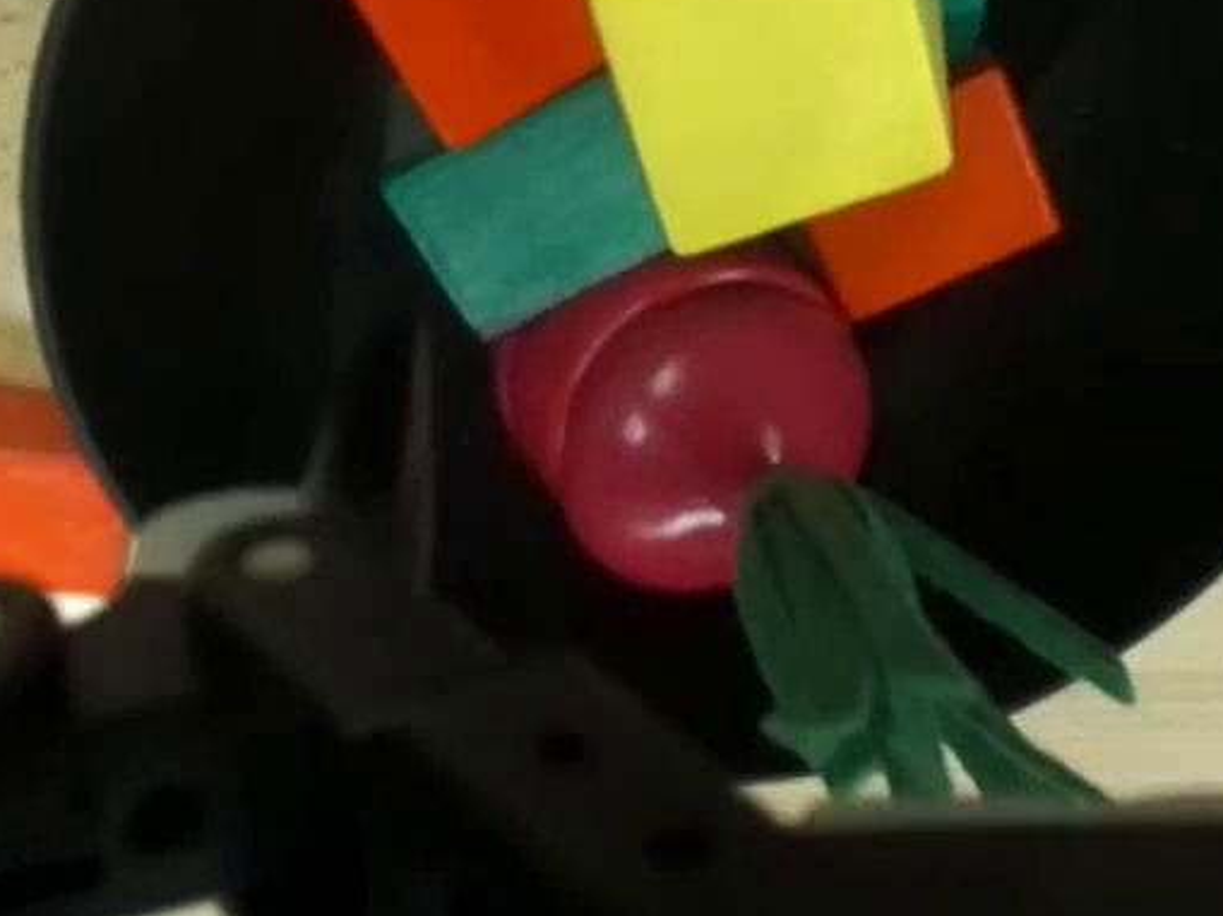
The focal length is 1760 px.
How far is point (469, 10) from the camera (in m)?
0.214
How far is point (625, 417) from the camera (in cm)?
23.5
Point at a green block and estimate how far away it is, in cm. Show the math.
Pixel: (527, 212)
Endpoints: (494, 132), (573, 294)
Size in pixels = sqrt((573 - 494)^2 + (294 - 132)^2) = 180 px
Real size: about 2.4 cm
Distance from the camera = focal length * real size / size in pixels = 1760 * 2.4 / 180 = 23.5 cm
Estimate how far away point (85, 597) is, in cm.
28.7
